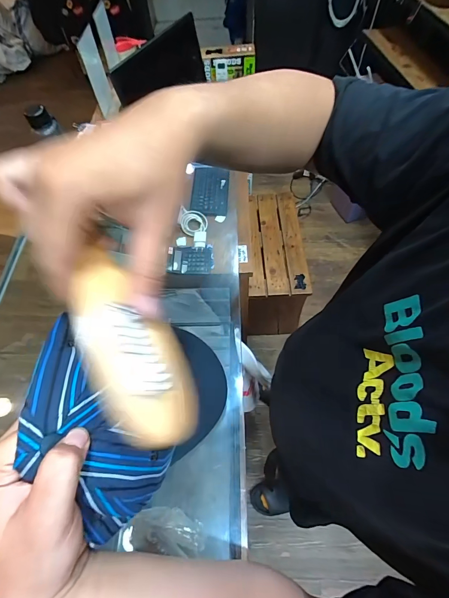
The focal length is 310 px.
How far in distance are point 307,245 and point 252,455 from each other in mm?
1361

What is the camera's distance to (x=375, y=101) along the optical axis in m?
0.322

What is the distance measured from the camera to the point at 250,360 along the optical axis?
40.81 inches

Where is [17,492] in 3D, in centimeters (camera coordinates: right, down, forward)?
(-13.6, 12.7, 20.3)

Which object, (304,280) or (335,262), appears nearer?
(304,280)

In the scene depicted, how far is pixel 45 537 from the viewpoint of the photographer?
0.614 feet

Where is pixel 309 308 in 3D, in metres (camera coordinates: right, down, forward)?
(0.511, 0.058, 1.866)

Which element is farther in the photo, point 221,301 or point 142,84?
point 142,84

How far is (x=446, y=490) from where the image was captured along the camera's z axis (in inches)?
8.48

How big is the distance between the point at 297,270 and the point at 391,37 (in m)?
1.277

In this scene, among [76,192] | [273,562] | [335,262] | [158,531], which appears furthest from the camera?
[335,262]

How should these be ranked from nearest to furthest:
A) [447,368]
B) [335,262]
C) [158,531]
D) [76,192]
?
[76,192]
[447,368]
[158,531]
[335,262]

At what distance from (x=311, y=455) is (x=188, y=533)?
28.2cm

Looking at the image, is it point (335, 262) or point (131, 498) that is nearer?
point (131, 498)

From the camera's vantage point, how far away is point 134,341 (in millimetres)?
199

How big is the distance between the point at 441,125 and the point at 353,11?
229.6 centimetres

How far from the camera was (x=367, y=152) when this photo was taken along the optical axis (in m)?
0.314

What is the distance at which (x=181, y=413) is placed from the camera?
0.637 ft

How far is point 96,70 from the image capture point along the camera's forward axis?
1102mm

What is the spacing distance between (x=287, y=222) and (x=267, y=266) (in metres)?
0.309

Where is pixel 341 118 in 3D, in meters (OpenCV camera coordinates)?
(0.127, -0.196, 0.335)

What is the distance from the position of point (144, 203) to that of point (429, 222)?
0.255 metres

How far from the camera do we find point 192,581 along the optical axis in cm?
25.6
